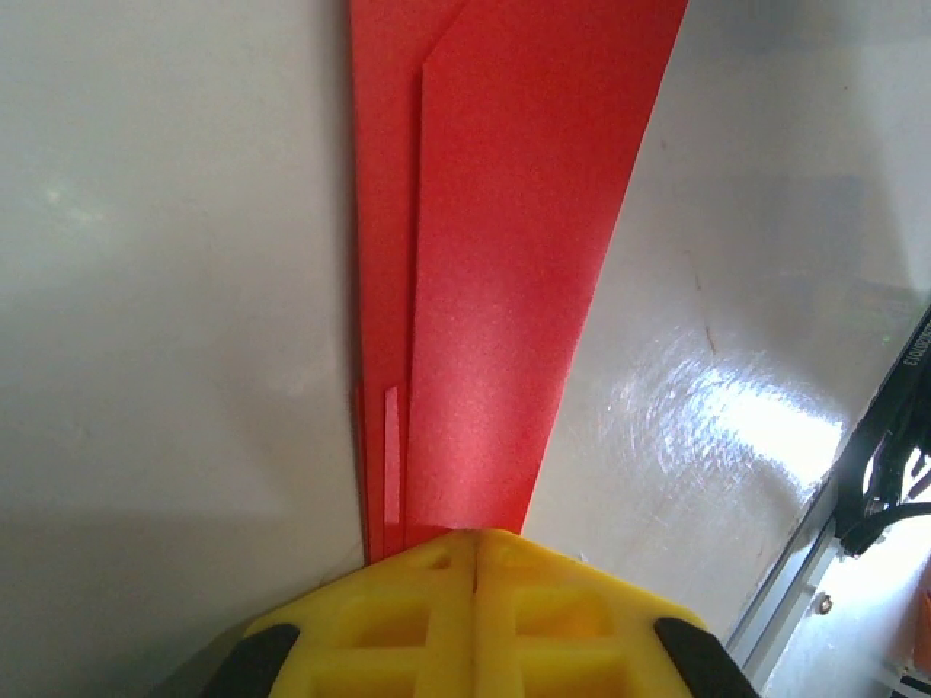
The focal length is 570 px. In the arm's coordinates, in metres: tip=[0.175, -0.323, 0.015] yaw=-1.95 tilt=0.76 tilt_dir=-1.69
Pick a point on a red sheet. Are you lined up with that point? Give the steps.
Red sheet: at (541, 87)
Where the gripper would land, going straight down: (469, 556)
Gap right in the image: about 0.012 m
Gap up in the image: about 0.073 m
Image right, in the arm's axes = (cos(yaw), sin(yaw)) = (cos(-1.95), sin(-1.95)) = (-0.370, -0.929)
Image up, in the arm's axes = (-sin(yaw), cos(yaw)) = (0.929, -0.370)
Move = gap right * image right + gap up * image up = 0.012 * (-0.370, -0.929) + 0.073 * (0.929, -0.370) = (0.063, -0.038) m
New position = tip + move = (0.175, -0.323) + (0.063, -0.038) = (0.238, -0.361) m
Length of the move = sqrt(0.063^2 + (-0.038)^2) = 0.074 m
Lined up (within 0.02 m)? 0.074 >= 0.02, so no
